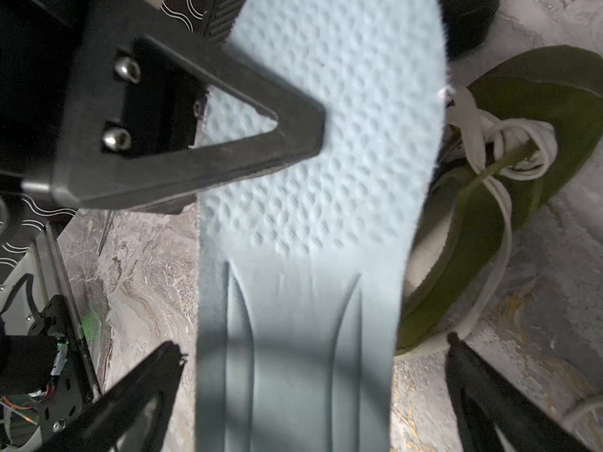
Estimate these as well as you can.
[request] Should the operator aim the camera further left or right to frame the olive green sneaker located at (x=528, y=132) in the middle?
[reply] Right
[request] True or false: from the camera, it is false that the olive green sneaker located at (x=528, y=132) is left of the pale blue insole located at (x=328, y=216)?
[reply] True
